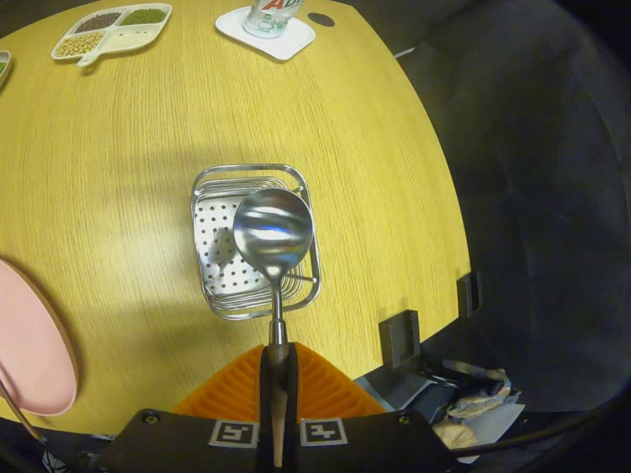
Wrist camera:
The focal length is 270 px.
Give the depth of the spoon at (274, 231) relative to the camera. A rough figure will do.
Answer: Around 13 centimetres
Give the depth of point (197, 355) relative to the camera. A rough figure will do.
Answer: Around 23 centimetres
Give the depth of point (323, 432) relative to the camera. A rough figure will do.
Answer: Around 6 centimetres
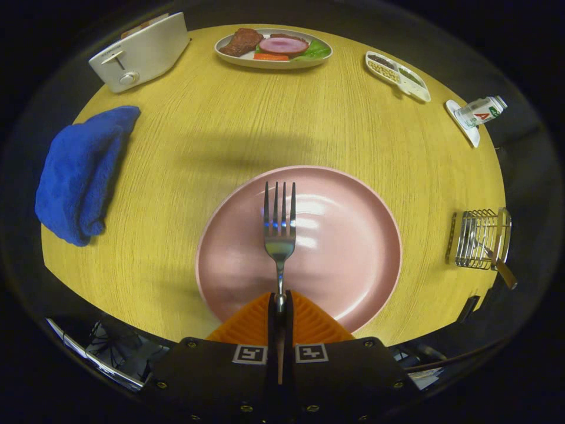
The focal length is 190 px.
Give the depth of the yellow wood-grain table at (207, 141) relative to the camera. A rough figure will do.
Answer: Around 20 centimetres
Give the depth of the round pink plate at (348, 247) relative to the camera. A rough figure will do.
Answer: Around 19 centimetres
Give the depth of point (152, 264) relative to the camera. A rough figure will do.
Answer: Around 18 centimetres
